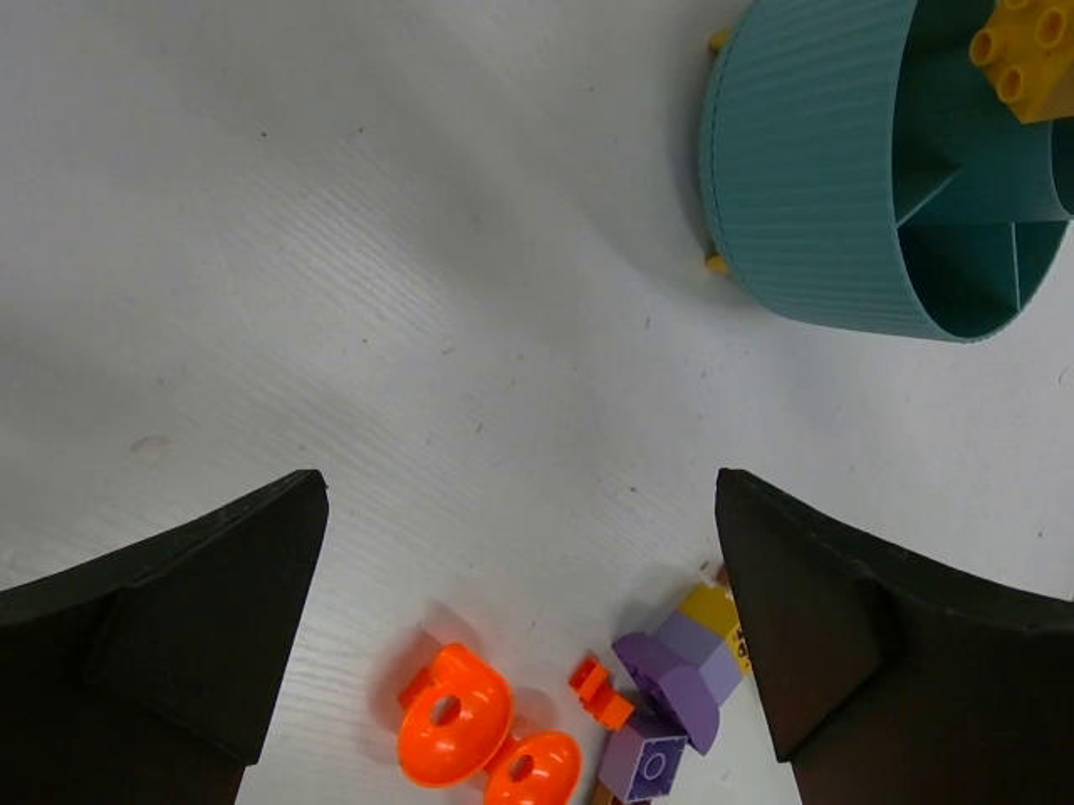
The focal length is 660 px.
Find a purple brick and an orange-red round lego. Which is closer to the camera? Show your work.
Purple brick: at (643, 753), depth ≈ 30.1 cm
Orange-red round lego: at (460, 708), depth ≈ 25.2 cm
Depths: 25.2 < 30.1
Closer: orange-red round lego
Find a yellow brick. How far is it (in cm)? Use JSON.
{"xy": [1024, 49], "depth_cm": 17.9}
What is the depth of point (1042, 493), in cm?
57.4
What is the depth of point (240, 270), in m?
0.188
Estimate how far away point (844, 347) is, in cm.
36.1
